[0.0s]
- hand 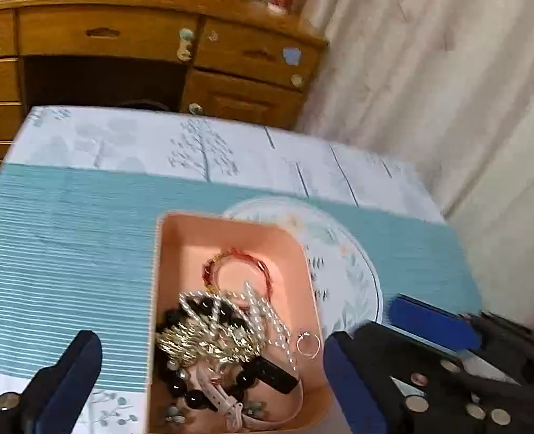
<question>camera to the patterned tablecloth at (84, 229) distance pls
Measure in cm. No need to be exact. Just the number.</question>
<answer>27</answer>
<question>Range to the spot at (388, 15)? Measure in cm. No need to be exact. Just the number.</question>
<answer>60</answer>
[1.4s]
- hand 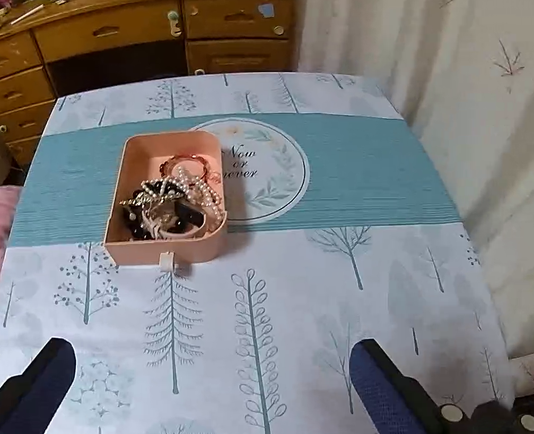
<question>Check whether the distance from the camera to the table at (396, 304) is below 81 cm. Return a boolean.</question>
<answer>True</answer>
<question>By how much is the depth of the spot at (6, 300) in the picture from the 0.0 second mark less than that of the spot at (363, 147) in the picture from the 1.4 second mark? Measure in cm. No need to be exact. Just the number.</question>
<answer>31</answer>
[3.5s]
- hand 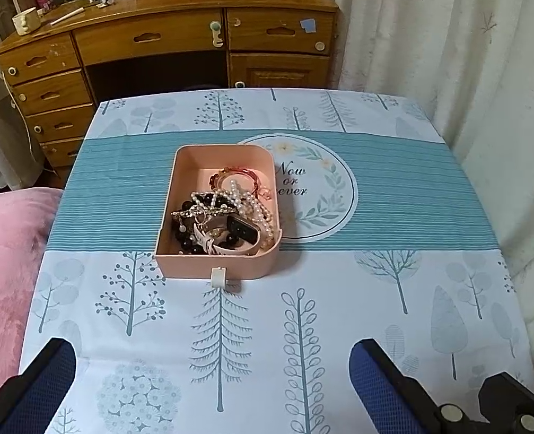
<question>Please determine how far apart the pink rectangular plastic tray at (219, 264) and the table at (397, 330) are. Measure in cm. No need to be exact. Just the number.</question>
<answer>21</answer>
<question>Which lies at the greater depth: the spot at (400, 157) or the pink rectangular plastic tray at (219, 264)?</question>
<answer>spot at (400, 157)</answer>
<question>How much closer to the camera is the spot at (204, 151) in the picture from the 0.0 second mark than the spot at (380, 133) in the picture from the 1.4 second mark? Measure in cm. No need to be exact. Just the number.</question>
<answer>14</answer>
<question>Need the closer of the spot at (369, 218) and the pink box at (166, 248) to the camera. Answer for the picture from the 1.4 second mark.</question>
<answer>pink box at (166, 248)</answer>
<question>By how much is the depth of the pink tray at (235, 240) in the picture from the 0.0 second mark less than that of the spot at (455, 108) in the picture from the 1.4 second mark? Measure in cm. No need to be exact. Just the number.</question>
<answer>12</answer>
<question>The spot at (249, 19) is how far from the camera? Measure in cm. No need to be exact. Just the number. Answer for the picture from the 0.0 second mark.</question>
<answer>73</answer>
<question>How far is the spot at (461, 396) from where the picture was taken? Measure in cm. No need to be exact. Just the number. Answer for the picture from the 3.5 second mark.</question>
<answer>29</answer>
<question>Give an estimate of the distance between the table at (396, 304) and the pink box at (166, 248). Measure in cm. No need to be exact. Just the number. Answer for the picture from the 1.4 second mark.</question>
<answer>27</answer>
